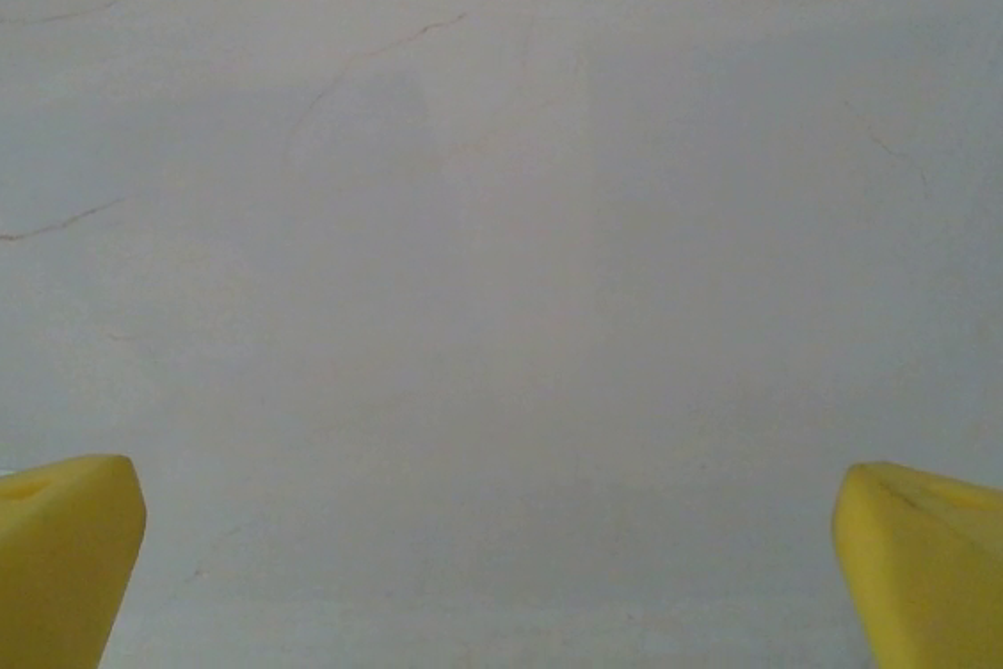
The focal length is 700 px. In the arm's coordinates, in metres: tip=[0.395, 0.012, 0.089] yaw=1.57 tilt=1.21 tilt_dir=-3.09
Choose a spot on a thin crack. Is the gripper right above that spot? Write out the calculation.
Thin crack: pixel (56, 226)
Where the gripper would land: (530, 636)
Offset right in the image ≈ -0.174 m
Offset up in the image ≈ 0.142 m
Image right, in the arm's axes = (cos(yaw), sin(yaw)) = (cos(1.57), sin(1.57)) = (0.001, 1.000)
Image up, in the arm's axes = (-sin(yaw), cos(yaw)) = (-1.000, 0.001)
Move = offset right × image right + offset up × image up = -0.174 × (0.001, 1.000) + 0.142 × (-1.000, 0.001) = (-0.142, -0.174) m
New position = tip + move = (0.395, 0.012) + (-0.142, -0.174) = (0.253, -0.162) m
Distance to move = √((-0.142)² + (-0.174)²) = 0.225 m
Lined up (within 0.02 m)? 0.225 ≥ 0.02, so no
